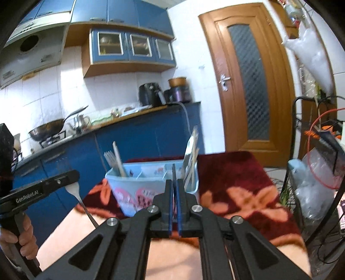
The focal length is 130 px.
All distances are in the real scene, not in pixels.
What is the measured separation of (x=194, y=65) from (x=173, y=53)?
350mm

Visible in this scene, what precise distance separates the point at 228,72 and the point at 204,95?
42.5 centimetres

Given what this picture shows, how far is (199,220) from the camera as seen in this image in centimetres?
7.2

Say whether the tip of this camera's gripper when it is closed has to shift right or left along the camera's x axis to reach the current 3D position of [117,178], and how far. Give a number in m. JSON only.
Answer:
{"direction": "left", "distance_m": 0.111}

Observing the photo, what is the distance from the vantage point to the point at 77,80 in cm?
90.4

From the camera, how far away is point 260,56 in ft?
2.738

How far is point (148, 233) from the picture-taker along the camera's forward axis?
65 millimetres

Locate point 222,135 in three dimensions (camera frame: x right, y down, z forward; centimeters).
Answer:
(59.8, -16.9, 152.0)

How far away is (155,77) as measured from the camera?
1.616m

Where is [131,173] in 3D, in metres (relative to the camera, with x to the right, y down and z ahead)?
(-0.100, 0.058, 0.305)

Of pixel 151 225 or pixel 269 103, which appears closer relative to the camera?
pixel 151 225

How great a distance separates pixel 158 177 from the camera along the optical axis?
0.938 ft

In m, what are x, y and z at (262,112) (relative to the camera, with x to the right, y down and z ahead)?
(0.907, -0.377, 1.068)

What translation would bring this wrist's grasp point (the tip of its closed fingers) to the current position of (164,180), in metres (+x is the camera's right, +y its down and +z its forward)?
(-0.014, 0.014, 0.085)

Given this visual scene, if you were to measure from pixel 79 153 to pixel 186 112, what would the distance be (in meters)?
1.064

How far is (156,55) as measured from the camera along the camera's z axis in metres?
1.207

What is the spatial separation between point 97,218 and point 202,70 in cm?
162.9

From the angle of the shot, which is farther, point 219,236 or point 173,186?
point 173,186

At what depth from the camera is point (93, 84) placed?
1.038 metres

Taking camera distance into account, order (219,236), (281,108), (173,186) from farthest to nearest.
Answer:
(281,108), (173,186), (219,236)

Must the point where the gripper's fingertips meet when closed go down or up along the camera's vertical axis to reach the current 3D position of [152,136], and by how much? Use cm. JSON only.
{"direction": "up", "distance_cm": 14.0}

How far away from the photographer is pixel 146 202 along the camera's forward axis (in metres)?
0.242

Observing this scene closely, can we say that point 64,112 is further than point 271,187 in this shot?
Yes

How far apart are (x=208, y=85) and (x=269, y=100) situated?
715 millimetres

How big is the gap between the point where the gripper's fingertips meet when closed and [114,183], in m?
0.175

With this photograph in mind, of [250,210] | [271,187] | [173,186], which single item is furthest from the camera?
[271,187]

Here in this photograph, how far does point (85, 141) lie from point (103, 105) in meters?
0.670
